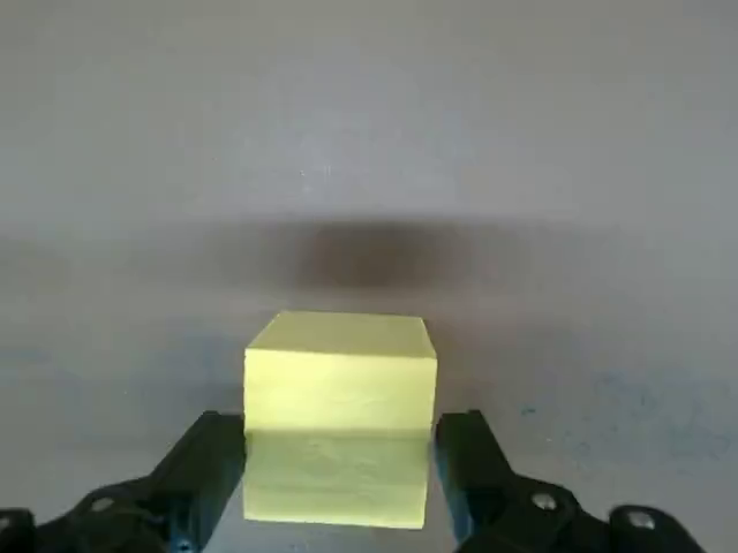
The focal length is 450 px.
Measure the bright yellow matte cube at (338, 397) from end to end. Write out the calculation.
Real span: about 7.9 cm
Edges: (332, 522), (343, 313)
Span in the image = sqrt((343 - 332)^2 + (522 - 313)^2) = 209 px
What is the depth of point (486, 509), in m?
0.098
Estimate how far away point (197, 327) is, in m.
0.200
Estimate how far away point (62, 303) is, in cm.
19.8
